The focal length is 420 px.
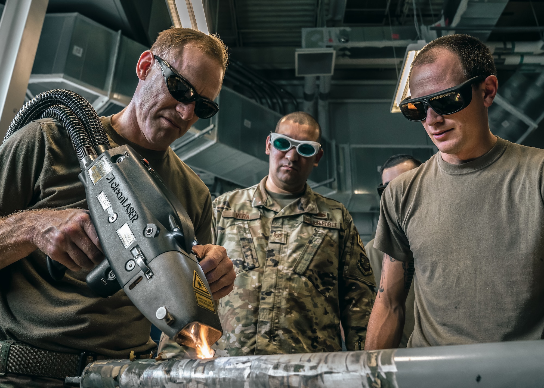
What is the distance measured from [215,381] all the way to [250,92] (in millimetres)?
6301

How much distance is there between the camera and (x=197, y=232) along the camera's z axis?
147cm

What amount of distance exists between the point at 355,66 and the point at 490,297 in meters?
6.40

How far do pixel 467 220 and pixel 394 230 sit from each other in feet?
0.94

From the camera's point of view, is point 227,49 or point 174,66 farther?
point 227,49

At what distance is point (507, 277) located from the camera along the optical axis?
1214 millimetres

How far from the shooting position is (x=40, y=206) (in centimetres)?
108

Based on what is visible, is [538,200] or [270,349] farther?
[270,349]

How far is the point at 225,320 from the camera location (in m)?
2.08

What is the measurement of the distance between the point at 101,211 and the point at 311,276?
4.56 feet

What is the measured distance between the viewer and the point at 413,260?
1.71 meters

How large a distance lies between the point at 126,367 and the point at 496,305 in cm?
103

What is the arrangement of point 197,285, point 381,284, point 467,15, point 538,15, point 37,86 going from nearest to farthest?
point 197,285 → point 381,284 → point 37,86 → point 467,15 → point 538,15

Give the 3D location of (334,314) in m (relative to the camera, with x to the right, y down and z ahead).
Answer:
(0.32, 0.62, 2.16)

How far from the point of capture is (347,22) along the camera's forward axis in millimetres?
6625

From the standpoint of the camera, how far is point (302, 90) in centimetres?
724

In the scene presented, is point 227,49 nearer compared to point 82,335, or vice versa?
point 82,335

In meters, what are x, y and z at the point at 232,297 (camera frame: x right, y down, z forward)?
(-0.20, 0.53, 2.13)

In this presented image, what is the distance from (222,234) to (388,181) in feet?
4.67

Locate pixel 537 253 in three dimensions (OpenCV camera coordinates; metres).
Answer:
(0.76, 0.17, 1.19)

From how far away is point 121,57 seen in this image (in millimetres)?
4090

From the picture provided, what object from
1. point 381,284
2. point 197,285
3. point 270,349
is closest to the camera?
point 197,285

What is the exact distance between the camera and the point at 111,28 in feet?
14.2
